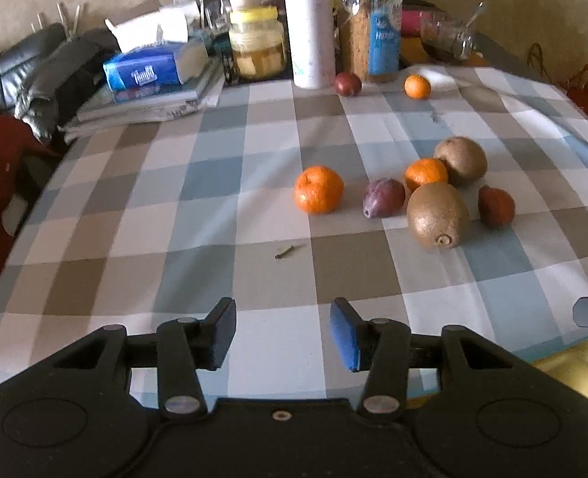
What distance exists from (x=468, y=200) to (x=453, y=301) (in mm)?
117

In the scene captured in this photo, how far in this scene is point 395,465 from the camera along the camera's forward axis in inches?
1.78

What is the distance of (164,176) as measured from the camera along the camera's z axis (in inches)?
14.17

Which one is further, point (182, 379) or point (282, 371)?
point (282, 371)

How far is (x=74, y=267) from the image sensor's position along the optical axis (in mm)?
285

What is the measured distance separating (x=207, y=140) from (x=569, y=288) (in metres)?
0.43

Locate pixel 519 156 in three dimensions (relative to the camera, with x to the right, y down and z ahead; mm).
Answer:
(276, -97, 336)

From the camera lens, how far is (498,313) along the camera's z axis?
0.22 meters

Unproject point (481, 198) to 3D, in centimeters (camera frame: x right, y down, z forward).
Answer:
(16.8, -3.4, 26.7)

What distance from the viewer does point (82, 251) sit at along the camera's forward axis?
0.30 meters

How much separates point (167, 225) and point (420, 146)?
0.28m

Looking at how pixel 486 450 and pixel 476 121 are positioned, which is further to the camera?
pixel 476 121

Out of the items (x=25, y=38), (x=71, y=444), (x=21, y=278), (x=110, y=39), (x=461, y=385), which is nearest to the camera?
(x=71, y=444)

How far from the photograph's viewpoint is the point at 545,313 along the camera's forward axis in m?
0.21

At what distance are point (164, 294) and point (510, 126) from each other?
0.47 meters

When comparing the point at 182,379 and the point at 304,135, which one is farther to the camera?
the point at 304,135

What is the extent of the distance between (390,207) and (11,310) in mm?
388

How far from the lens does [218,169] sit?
357 millimetres

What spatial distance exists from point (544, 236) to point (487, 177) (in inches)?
3.60

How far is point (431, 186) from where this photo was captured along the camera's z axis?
25.5 cm

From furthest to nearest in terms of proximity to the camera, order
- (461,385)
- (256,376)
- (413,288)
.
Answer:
(413,288) → (256,376) → (461,385)

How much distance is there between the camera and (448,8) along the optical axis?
48.69 inches

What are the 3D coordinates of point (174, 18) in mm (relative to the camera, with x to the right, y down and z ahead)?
(-194, -361, 444)
